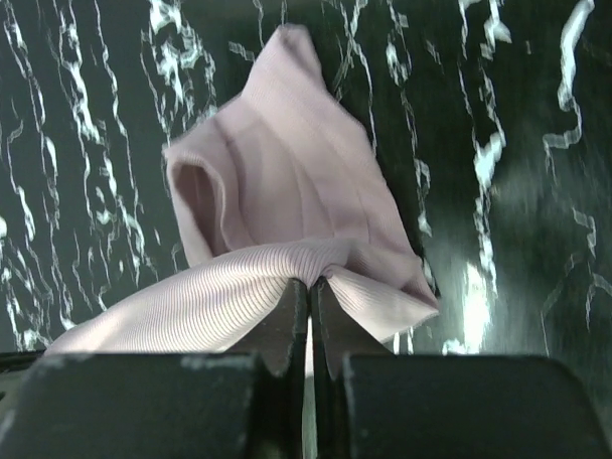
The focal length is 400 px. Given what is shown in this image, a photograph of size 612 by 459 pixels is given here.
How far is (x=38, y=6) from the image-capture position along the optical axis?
32.6 cm

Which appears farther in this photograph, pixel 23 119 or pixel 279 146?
pixel 23 119

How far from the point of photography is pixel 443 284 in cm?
25.7

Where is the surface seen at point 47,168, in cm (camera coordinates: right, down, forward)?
(-24.3, -5.7, 37.3)

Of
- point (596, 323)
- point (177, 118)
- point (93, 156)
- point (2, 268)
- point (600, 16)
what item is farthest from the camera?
point (2, 268)

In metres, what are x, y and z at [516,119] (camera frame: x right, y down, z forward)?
(0.118, -0.062, 0.217)

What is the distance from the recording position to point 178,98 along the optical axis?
0.978ft

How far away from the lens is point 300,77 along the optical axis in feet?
0.81

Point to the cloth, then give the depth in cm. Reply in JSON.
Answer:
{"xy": [290, 179], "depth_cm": 26.9}

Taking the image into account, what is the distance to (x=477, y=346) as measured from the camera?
10.23 inches

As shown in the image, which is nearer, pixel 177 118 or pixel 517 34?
pixel 517 34

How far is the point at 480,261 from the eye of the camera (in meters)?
0.24

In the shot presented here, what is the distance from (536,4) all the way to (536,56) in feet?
0.08

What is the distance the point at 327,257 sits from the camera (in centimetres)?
14.3

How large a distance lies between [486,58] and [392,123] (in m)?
0.06

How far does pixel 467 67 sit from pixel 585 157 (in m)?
0.08

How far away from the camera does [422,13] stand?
222mm

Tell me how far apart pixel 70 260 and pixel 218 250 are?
206 mm
